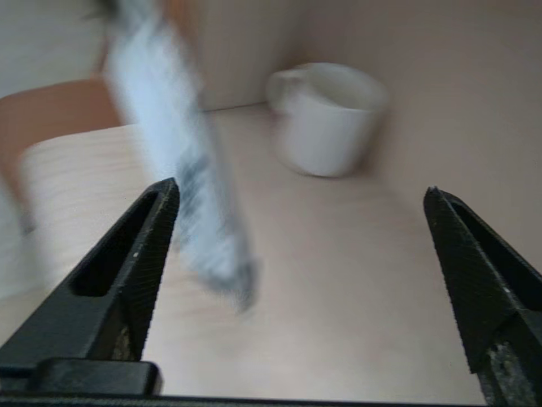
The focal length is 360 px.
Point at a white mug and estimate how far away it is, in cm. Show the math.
Pixel: (329, 119)
Opposite edges: (318, 176), (331, 63)
Apparent size = sqrt((331 - 318)^2 + (176 - 63)^2) = 114 px
Physical size: about 12.4 cm
Distance = focal length * physical size / apparent size = 360 * 12.4 / 114 = 39.2 cm
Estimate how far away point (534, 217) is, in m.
0.288
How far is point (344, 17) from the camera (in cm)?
41.4
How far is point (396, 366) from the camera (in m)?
0.275
